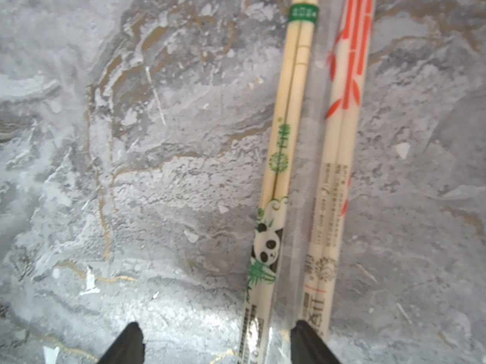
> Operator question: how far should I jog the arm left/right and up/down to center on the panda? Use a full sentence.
Before approaching the panda, the arm must first move 19 millimetres right and 17 millimetres up.
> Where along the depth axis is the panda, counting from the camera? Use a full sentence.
In camera coordinates, the panda has a depth of 112 millimetres.
